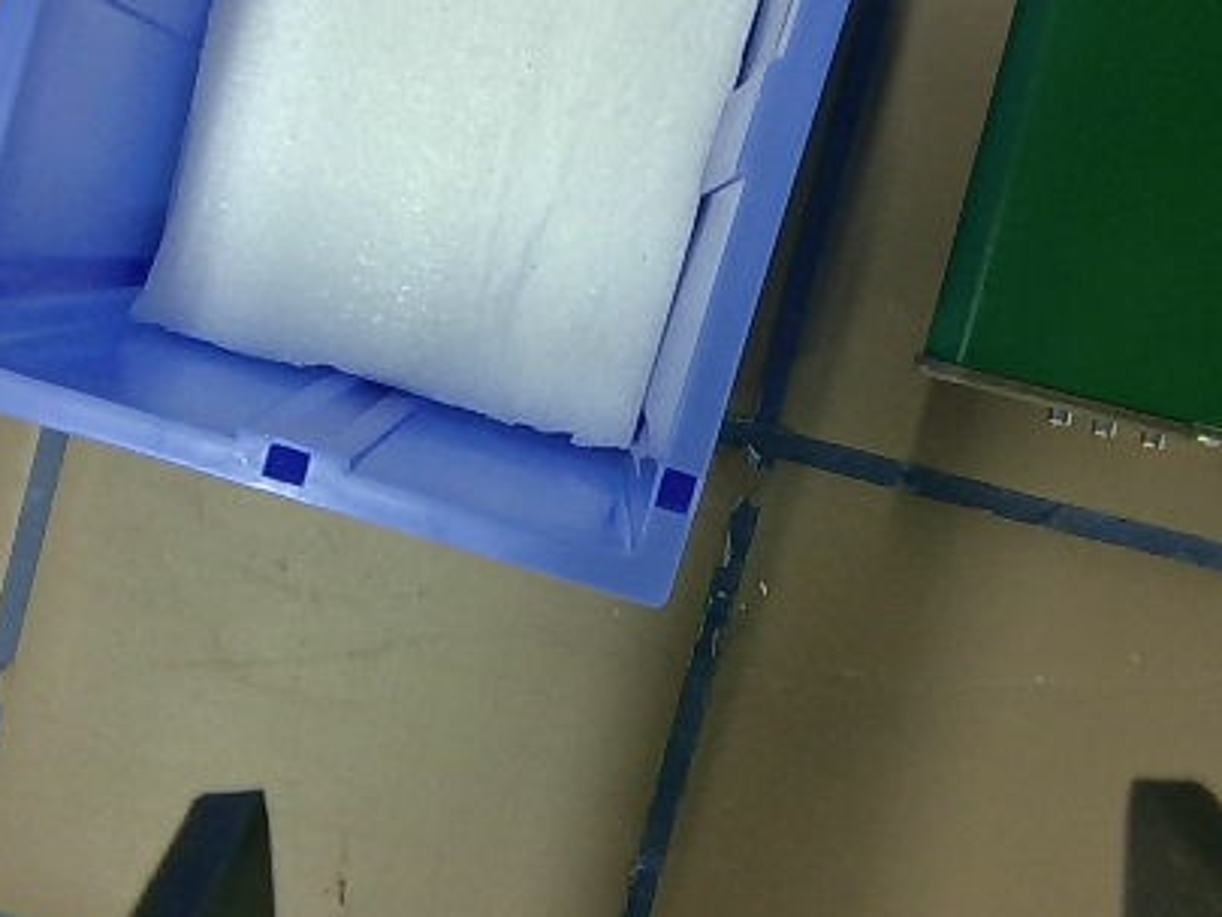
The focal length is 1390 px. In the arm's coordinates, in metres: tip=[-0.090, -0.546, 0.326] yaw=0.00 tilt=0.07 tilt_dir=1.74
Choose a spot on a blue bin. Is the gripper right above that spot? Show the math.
Blue bin: at (22, 330)
Going straight down, the gripper lands at: (637, 510)
Gap right in the image ≈ -0.166 m
Gap up in the image ≈ 0.047 m
Image right, in the arm's axes = (cos(yaw), sin(yaw)) = (cos(0.00), sin(0.00)) = (1.000, 0.000)
Image up, in the arm's axes = (-sin(yaw), cos(yaw)) = (0.000, 1.000)
Move = gap right * image right + gap up * image up = -0.166 * (1.000, 0.000) + 0.047 * (0.000, 1.000) = (-0.166, 0.047) m
Target = tip + move = (-0.090, -0.546) + (-0.166, 0.047) = (-0.256, -0.499) m
Length of the move = sqrt((-0.166)^2 + 0.047^2) = 0.173 m
Lined up (within 0.02 m)? 0.173 >= 0.02, so no
